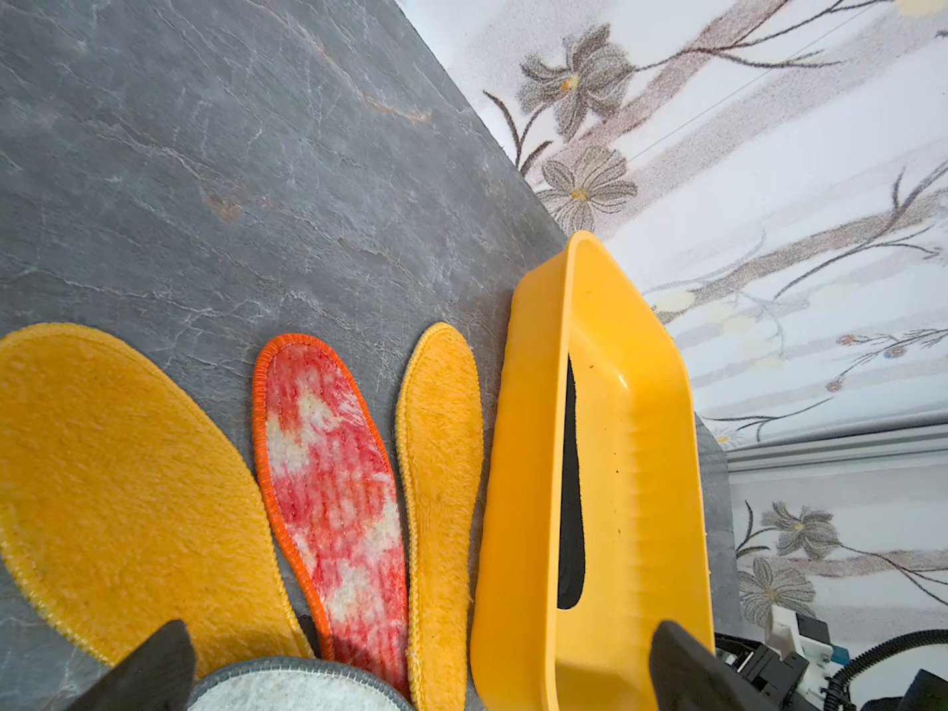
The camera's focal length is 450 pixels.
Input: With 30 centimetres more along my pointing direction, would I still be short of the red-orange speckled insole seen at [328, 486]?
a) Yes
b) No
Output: b)
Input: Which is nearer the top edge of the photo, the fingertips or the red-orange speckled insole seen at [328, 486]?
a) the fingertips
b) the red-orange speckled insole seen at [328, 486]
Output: b)
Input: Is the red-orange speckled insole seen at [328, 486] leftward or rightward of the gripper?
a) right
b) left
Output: b)
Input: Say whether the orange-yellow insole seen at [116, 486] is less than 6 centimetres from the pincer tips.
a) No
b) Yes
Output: a)
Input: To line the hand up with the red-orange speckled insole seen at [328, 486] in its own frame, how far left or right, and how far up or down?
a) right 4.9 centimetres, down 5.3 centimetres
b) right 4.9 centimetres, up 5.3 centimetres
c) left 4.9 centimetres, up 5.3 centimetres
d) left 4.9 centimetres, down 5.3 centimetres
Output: d)
